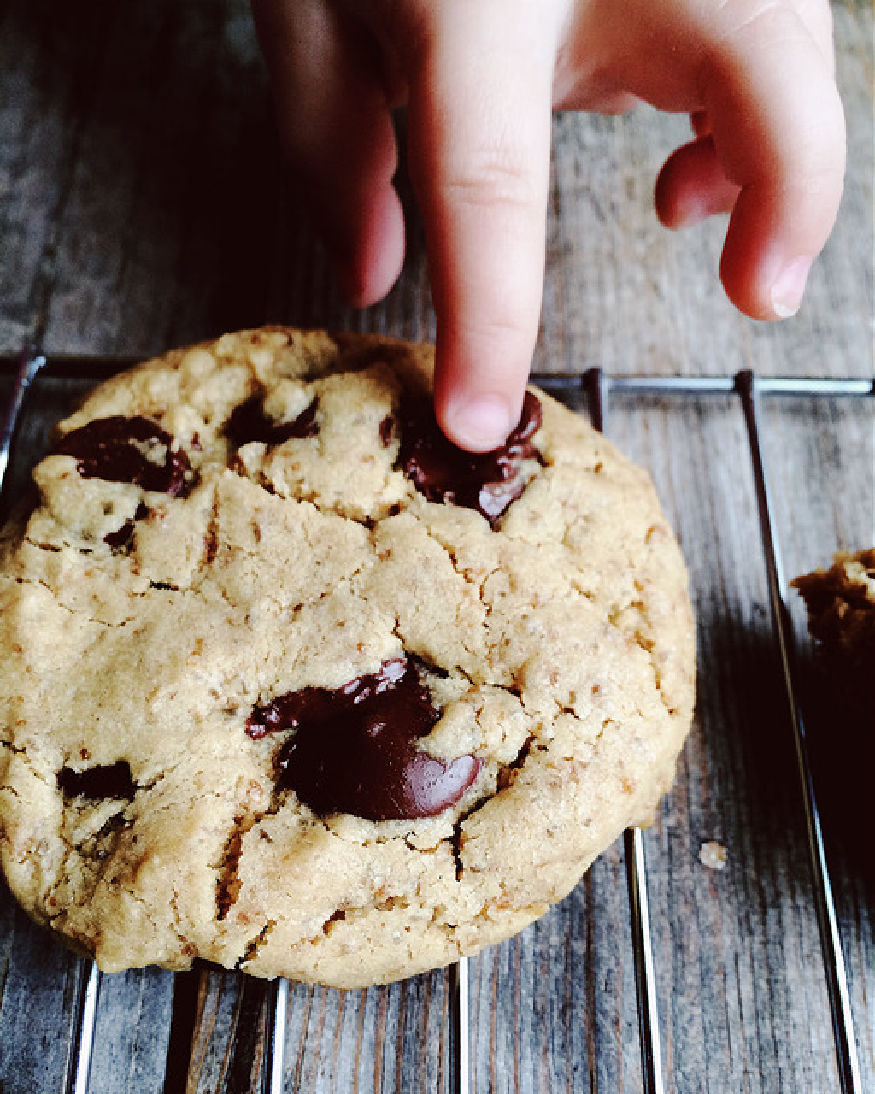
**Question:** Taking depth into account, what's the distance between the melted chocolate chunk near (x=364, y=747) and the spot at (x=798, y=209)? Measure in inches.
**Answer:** 3in.

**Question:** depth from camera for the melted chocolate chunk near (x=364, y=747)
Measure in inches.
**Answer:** 6in.

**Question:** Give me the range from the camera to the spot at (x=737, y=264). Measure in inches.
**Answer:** 7in.

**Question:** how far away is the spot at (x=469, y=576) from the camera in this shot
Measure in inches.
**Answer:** 7in.

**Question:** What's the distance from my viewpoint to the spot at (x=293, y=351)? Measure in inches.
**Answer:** 7in.

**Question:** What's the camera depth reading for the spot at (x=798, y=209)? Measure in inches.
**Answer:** 7in.

